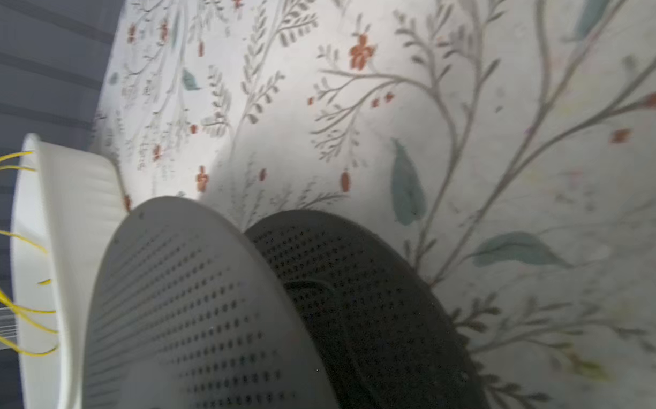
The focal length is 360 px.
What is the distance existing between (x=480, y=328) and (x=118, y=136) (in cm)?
37.9

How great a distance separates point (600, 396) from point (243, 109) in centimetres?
20.4

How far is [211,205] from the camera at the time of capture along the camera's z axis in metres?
0.240

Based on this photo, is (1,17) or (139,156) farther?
(1,17)

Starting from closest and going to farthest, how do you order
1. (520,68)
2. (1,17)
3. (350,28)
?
1. (520,68)
2. (350,28)
3. (1,17)

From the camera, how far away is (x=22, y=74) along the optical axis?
0.419 m

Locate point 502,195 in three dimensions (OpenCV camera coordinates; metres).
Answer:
(0.055, -0.002, 0.113)

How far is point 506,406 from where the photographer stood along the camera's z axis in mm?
105

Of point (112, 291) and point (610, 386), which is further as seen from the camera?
point (112, 291)

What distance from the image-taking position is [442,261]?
12.5 centimetres

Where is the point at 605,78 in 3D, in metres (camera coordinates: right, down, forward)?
(0.075, -0.031, 0.097)

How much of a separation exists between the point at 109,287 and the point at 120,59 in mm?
288

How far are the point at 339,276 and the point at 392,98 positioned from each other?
7.2 cm

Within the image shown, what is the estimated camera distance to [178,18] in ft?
0.947

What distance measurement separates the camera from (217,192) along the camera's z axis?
235mm

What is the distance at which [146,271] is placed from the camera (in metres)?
0.139

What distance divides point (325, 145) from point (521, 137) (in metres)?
0.085

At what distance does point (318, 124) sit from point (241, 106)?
6.9 cm

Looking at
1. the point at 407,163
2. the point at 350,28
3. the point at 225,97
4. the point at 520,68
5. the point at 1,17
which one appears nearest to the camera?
the point at 520,68

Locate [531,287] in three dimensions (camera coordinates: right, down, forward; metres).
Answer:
(0.061, 0.024, 0.104)

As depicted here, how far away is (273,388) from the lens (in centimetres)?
8.2

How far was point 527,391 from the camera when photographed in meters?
0.102

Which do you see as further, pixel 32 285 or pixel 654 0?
pixel 32 285
